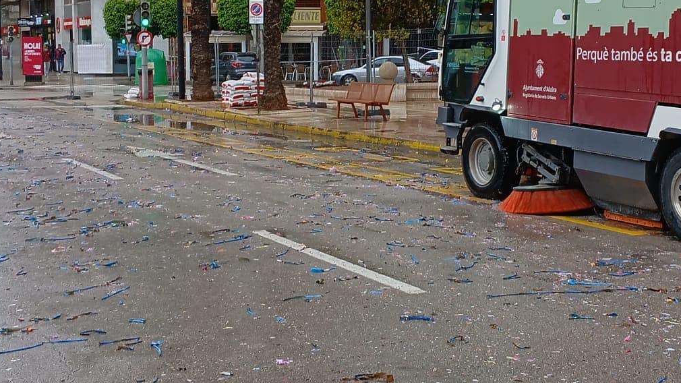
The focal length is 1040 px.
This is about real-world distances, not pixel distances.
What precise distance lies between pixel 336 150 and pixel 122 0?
122 ft

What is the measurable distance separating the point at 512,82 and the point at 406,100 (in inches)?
675

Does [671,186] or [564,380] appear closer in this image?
[564,380]

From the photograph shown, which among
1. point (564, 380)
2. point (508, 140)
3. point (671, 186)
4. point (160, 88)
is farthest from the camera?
point (160, 88)

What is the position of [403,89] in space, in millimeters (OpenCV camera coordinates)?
(1796, -2906, 29521)

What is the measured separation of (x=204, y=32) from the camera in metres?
29.9

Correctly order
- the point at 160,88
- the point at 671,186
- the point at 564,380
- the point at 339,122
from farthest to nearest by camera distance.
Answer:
1. the point at 160,88
2. the point at 339,122
3. the point at 671,186
4. the point at 564,380

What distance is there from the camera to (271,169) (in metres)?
15.0

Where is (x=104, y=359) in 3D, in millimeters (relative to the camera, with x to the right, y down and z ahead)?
(-1348, 958, 6192)

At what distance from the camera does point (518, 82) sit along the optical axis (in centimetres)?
1149

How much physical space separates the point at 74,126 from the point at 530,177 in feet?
44.2

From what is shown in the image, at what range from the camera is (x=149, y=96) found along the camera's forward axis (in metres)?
33.6

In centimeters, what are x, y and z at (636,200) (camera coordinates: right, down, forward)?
(293, 9, 1017)

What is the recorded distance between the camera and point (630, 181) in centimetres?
1003

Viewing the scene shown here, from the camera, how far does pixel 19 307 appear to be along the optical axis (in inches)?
292

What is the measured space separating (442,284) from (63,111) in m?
22.3

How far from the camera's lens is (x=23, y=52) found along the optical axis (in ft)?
160

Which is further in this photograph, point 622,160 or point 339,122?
point 339,122

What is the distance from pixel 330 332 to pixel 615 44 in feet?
16.3

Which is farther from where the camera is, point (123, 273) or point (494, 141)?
point (494, 141)

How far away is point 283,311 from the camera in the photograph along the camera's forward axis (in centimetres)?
707

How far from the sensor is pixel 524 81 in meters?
11.4

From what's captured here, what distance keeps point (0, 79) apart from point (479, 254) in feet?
156
